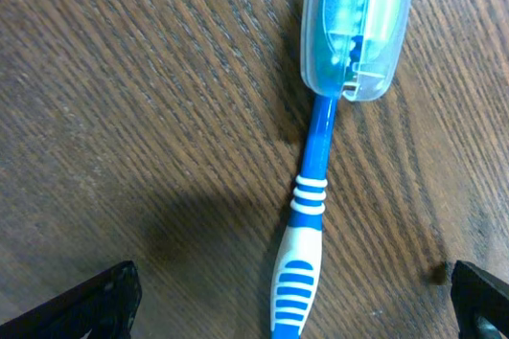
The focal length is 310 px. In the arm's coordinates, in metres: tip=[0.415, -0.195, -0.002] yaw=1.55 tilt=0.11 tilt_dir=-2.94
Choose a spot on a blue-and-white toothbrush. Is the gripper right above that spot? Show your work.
Blue-and-white toothbrush: at (354, 23)
Going straight down, the gripper lands at: (288, 279)
Offset right in the picture ≈ 0.014 m
Offset up in the picture ≈ 0.071 m
Picture right, in the arm's axes = (cos(yaw), sin(yaw)) = (cos(1.55), sin(1.55)) = (0.021, 1.000)
Picture up, in the arm's axes = (-sin(yaw), cos(yaw)) = (-1.000, 0.021)
Move = offset right * picture right + offset up * picture up = 0.014 * (0.021, 1.000) + 0.071 * (-1.000, 0.021) = (-0.071, 0.015) m
New position = tip + move = (0.415, -0.195) + (-0.071, 0.015) = (0.344, -0.180) m
Distance to move = sqrt((-0.071)^2 + 0.015^2) = 0.073 m
Lined up (within 0.02 m)? 0.073 >= 0.02, so no
